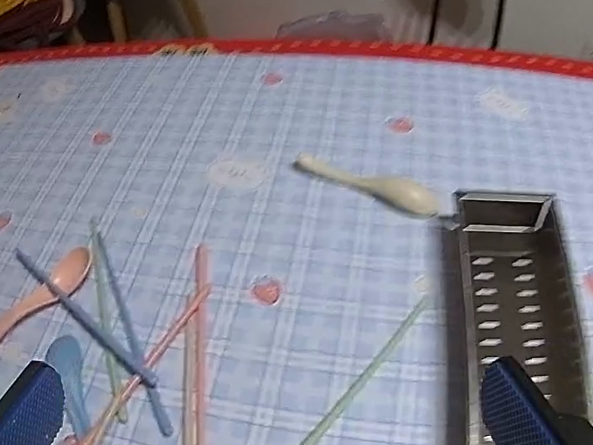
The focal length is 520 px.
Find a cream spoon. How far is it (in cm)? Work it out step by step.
Location: (375, 181)
Edges: (305, 155), (439, 209)
Size in the image = √((439 - 305)² + (209 - 155)²) = 144 px
Physical size ≈ 14.3 cm
Depth = focal length · physical size / size in the image = 520 · 14.3 / 144 = 51.6 cm
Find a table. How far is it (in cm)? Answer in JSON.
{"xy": [562, 93], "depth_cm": 56.3}
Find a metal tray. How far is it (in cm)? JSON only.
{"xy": [513, 328], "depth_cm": 37.5}
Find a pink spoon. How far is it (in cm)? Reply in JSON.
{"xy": [34, 299], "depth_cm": 43.6}
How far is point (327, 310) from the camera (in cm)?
41.3
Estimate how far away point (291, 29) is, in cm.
137.4
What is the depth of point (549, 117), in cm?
53.7
